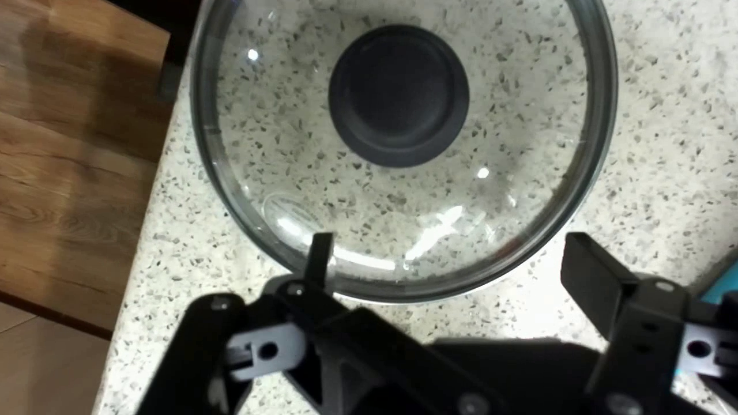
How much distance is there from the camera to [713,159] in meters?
0.199

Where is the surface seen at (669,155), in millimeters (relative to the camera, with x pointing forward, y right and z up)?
(200, 141, 25)

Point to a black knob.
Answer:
(399, 95)

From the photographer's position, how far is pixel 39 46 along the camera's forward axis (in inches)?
42.76

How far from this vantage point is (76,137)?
3.634 ft

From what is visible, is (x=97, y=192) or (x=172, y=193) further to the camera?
(x=97, y=192)

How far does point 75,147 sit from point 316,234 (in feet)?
4.053

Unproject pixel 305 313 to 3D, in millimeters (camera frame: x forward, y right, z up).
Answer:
(105, -16, -26)

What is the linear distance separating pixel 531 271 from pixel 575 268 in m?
0.062

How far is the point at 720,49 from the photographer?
0.631ft

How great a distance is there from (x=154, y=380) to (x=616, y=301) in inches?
4.91

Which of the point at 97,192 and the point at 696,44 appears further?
the point at 97,192

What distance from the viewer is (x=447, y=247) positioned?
0.213 m

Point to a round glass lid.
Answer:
(369, 190)

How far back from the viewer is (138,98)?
1.081 metres

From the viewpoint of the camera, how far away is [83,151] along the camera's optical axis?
1.111 meters

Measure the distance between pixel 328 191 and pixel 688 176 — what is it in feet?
0.565

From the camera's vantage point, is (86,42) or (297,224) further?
(86,42)

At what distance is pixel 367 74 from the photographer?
0.566 ft
